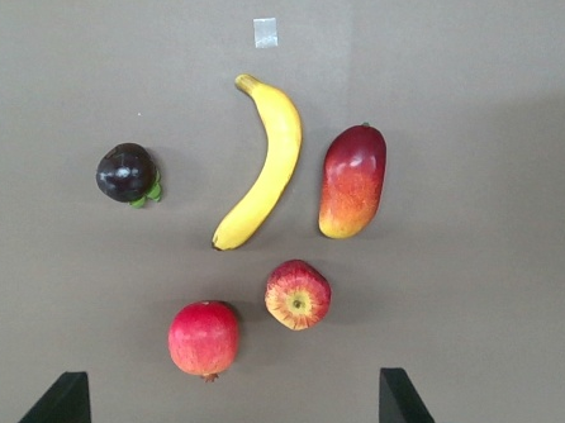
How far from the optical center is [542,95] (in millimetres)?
528

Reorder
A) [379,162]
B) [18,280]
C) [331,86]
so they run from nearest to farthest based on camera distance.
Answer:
[379,162] → [331,86] → [18,280]

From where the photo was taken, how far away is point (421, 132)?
21.08 inches

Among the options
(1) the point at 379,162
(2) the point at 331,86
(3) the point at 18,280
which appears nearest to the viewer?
(1) the point at 379,162

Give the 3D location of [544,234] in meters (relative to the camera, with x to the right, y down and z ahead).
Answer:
(0.292, 0.026, 0.555)

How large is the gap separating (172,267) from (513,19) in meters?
0.46

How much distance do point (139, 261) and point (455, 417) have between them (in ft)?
1.36

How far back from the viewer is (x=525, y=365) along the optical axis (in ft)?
1.91

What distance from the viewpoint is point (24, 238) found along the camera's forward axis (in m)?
0.56

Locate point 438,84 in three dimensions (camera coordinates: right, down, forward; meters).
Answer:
(0.168, -0.137, 0.526)

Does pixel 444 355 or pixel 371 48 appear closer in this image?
pixel 371 48

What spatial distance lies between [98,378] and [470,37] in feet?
1.88

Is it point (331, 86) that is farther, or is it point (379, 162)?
point (331, 86)

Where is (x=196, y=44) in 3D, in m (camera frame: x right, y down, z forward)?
(-0.092, -0.179, 0.518)

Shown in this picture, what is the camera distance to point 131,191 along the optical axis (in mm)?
502

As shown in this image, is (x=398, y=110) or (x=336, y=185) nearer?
(x=336, y=185)

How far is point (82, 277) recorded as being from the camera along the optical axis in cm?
56.4

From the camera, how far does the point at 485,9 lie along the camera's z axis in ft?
1.68

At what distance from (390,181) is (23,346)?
47.2 cm

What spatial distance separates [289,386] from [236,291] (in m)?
0.13

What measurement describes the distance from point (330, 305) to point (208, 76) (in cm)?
27.6

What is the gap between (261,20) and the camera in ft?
1.69

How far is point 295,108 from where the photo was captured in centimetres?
53.0
